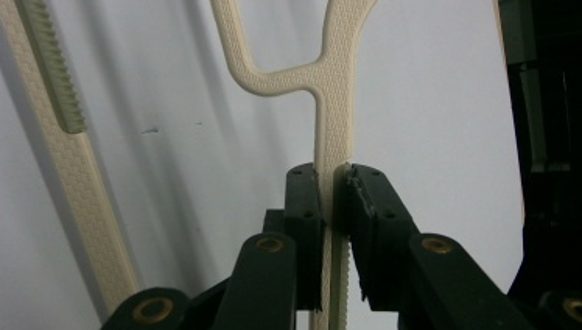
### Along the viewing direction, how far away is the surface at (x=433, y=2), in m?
Somewhere near 0.262 m.

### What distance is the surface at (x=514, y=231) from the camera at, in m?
Depth: 0.373 m.

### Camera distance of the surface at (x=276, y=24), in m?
The surface at (x=276, y=24) sits about 0.161 m away.

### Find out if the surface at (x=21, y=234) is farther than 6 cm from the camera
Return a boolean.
true

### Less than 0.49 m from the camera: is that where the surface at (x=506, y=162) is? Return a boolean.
true

